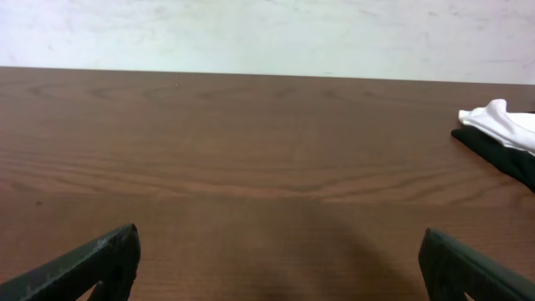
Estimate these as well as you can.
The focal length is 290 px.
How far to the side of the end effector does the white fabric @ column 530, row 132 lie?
320 mm right

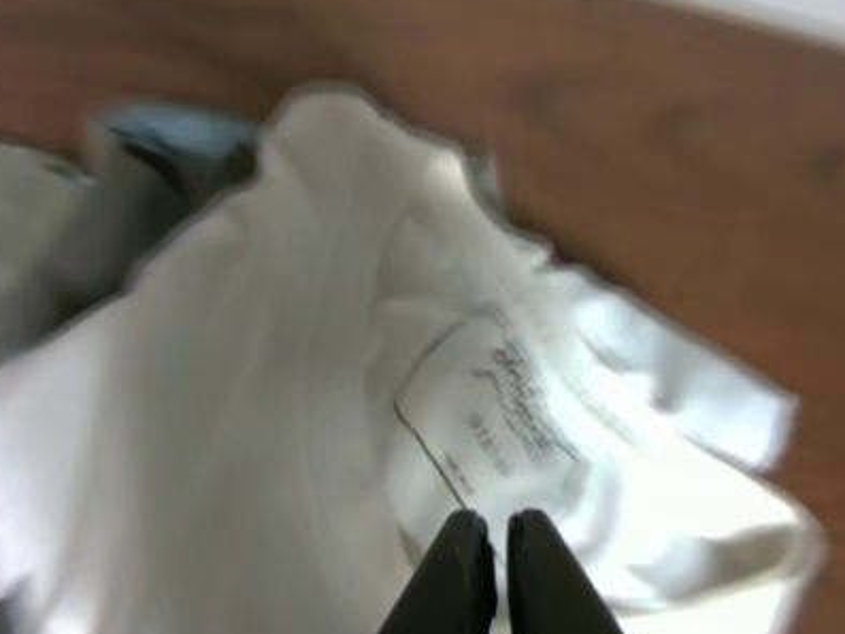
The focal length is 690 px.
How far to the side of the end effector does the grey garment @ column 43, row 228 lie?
166 mm left

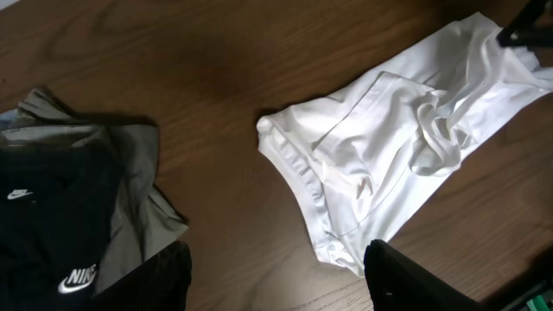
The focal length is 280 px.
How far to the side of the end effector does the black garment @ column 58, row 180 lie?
229 mm left

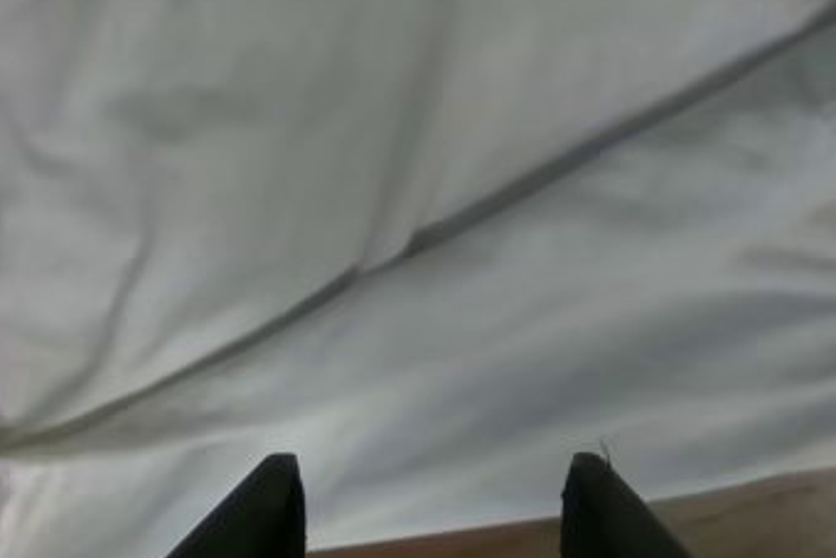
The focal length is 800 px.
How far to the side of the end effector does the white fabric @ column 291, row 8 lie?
45 mm left

